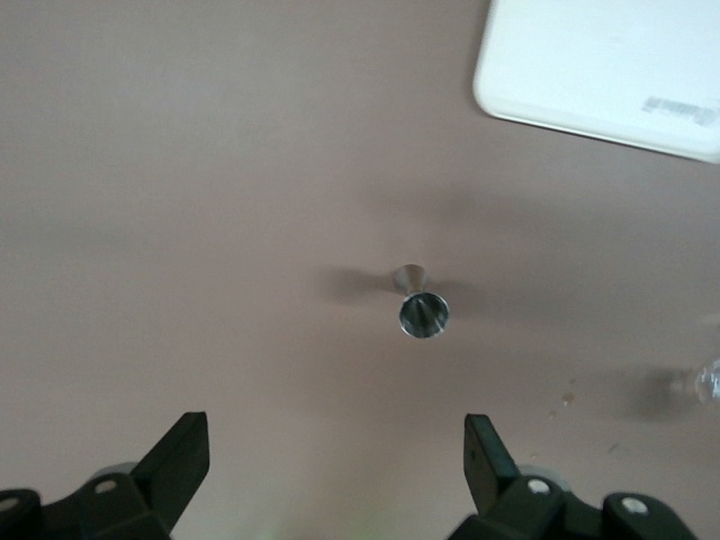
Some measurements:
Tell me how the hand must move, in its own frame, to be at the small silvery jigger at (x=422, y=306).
Head 6.5 cm to the right, 1.1 cm up and 24.7 cm forward.
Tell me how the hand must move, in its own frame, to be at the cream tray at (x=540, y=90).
Head 19.8 cm to the right, 23.1 cm up and 31.7 cm forward.
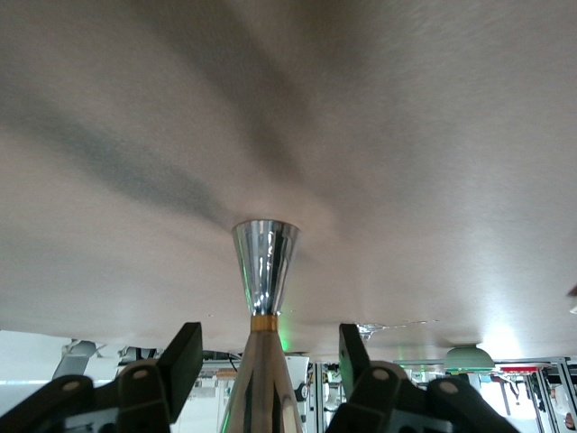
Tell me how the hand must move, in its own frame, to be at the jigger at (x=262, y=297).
Head 0.5 cm to the left, 1.9 cm up and 2.4 cm forward.
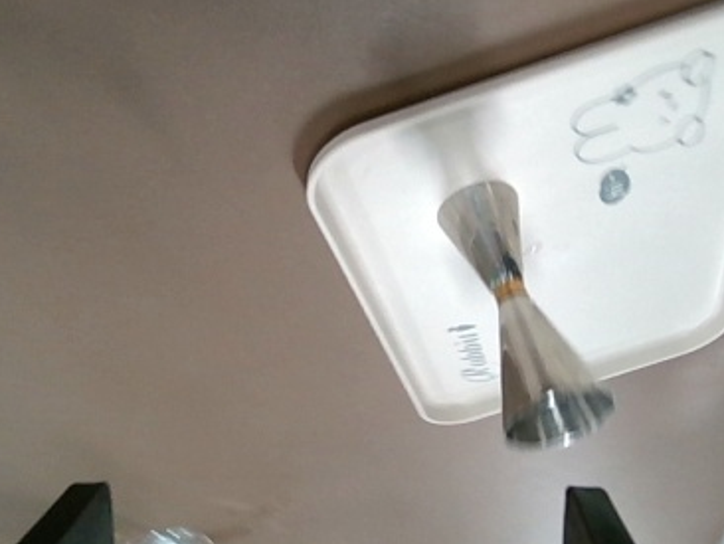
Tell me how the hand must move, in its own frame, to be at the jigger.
Head 6.5 cm to the right, 0.8 cm up and 15.7 cm forward.
